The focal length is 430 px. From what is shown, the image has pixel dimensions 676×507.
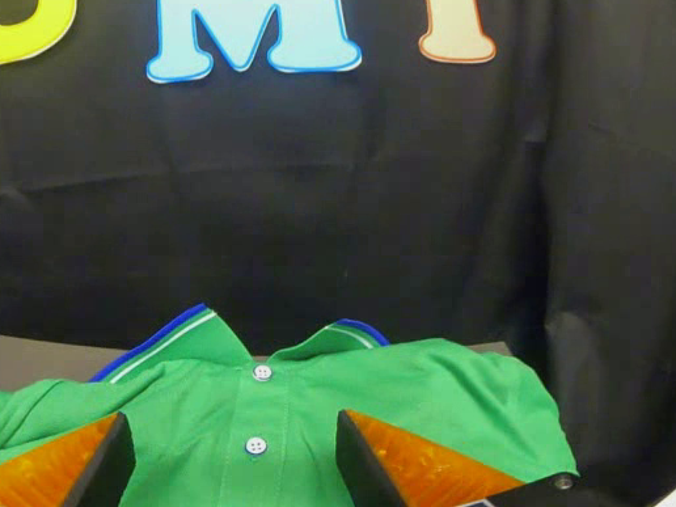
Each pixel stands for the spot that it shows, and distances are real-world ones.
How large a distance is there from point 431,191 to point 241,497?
709 mm

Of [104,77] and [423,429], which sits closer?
[423,429]

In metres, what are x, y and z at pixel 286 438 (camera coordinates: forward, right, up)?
(0.169, -0.019, -0.092)

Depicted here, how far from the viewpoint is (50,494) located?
0.077 meters

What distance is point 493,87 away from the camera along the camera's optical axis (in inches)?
27.19

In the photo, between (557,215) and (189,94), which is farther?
(557,215)

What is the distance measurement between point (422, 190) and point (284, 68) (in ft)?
1.129

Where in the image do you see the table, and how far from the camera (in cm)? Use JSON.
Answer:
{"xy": [9, 360], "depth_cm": 21.2}

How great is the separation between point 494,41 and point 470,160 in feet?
0.853

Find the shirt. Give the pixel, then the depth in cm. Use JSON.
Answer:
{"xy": [245, 488], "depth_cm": 14.7}

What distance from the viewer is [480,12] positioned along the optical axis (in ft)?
2.032

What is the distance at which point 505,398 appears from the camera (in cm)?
19.2

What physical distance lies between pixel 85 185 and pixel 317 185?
0.419 metres

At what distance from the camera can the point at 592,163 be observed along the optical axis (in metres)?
0.662

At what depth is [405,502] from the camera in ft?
0.307

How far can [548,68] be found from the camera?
2.201ft

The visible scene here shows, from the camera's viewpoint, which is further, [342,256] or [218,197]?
[342,256]

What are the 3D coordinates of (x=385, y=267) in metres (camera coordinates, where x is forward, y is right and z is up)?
(0.848, 0.096, -0.033)

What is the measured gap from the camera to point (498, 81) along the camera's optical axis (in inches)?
27.03
